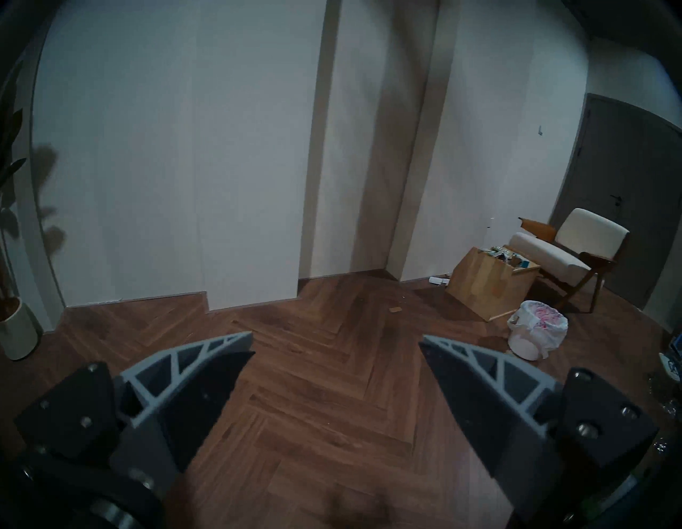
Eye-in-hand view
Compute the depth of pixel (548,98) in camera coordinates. 2.09 m.
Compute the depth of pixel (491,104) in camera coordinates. 1.54 m.
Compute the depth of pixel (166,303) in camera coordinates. 1.30 m.
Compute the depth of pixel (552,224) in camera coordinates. 3.06 m.
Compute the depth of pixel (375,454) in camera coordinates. 0.80 m.
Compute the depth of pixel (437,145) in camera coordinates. 1.50 m.
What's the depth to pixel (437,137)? 1.47 m.
